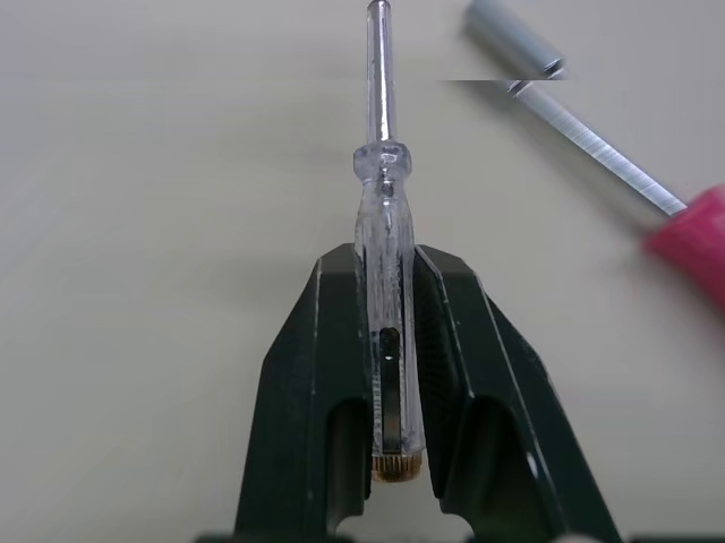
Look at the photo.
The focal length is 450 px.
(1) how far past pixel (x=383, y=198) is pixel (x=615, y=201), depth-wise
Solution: 1.0 inches
